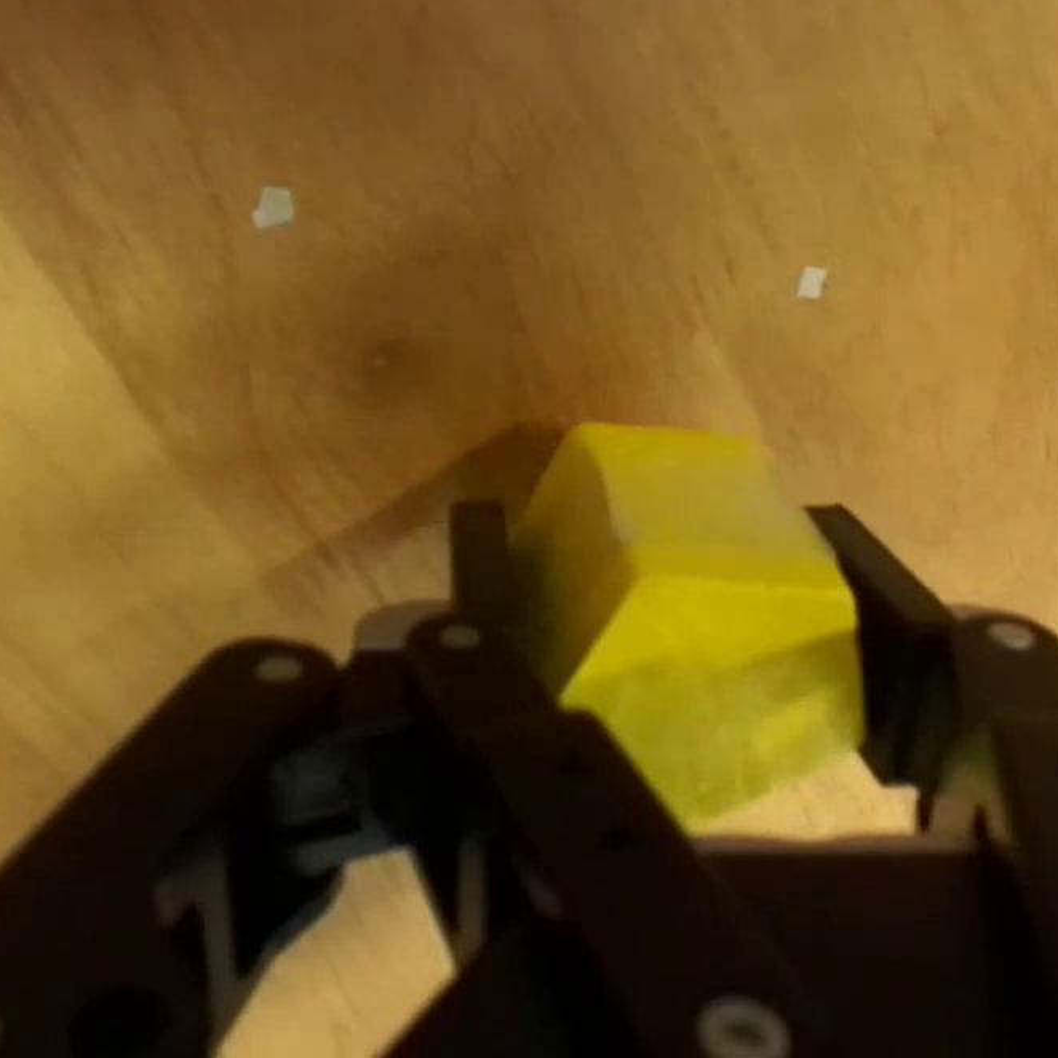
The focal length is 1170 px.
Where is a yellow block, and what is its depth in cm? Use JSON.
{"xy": [691, 620], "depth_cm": 13.0}
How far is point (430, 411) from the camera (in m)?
0.181
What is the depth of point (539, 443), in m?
0.187
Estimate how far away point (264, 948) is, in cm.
11.3
